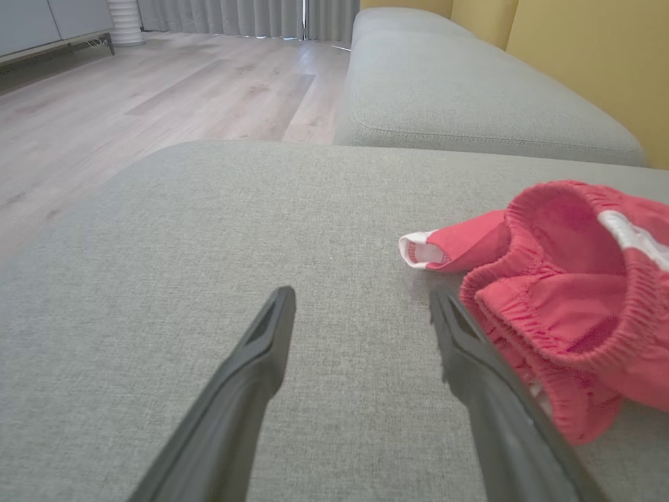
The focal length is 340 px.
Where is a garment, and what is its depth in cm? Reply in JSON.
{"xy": [635, 297], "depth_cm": 12.7}
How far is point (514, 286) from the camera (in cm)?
15.7
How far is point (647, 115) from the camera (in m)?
0.64
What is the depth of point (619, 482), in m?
0.14
